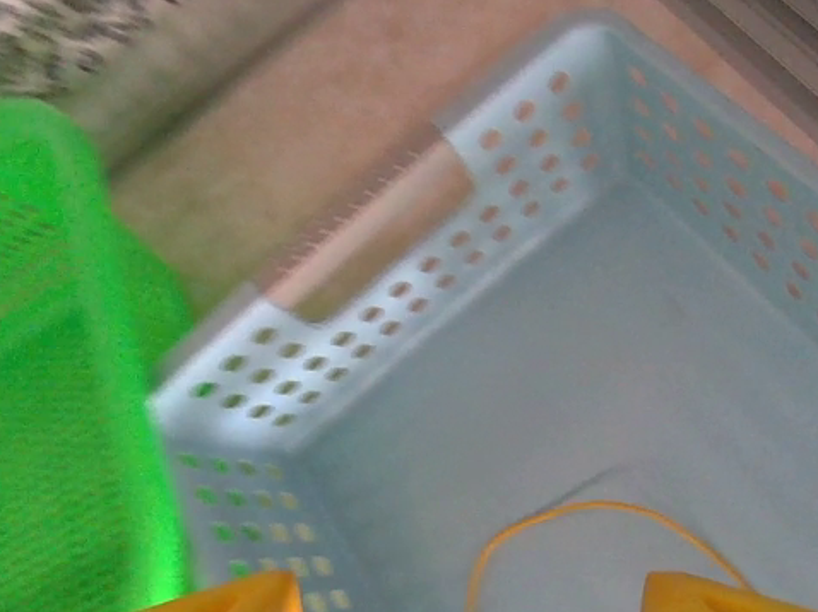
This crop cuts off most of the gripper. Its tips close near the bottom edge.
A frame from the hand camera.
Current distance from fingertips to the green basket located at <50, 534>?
About 31.3 centimetres.
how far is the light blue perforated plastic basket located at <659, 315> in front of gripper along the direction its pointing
About 17.1 centimetres.
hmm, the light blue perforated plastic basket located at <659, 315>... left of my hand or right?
Right.
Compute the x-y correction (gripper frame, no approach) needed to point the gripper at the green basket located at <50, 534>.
20.3 centimetres left; 14.9 centimetres down.
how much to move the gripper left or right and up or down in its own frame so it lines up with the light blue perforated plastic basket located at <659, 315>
7.4 centimetres right; 2.7 centimetres down.
